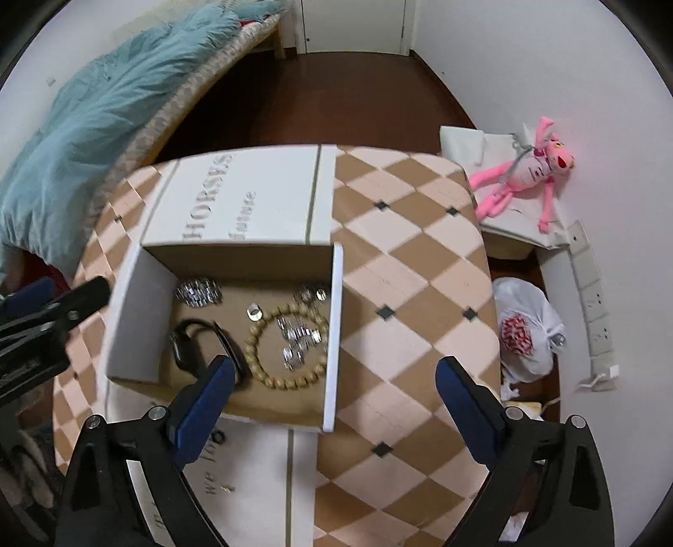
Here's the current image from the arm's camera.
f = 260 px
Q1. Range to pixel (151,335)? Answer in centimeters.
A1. 19.7

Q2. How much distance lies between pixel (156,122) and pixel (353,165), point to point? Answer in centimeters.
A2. 54.3

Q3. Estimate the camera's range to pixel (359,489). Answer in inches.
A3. 6.6

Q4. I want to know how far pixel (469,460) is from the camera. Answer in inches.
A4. 6.7

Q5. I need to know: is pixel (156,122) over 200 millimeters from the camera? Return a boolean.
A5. True

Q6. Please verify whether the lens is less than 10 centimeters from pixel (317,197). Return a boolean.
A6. False

